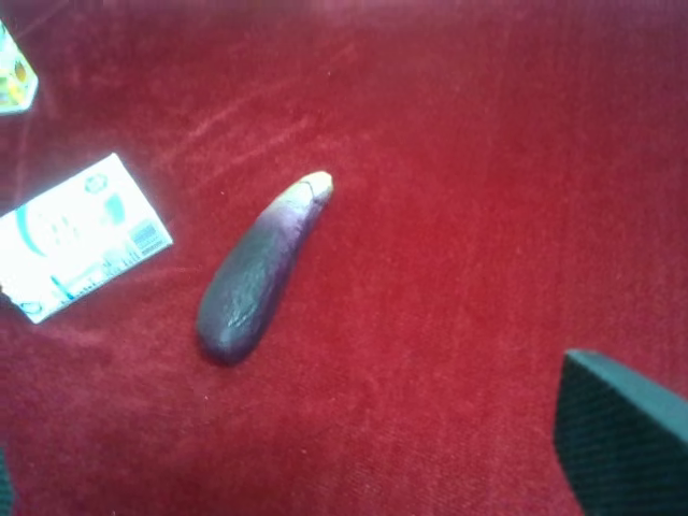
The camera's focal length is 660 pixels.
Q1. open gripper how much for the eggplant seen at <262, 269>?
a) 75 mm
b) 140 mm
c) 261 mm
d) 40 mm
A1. d

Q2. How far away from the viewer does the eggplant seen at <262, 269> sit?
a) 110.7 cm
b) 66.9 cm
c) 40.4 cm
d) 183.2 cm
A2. c

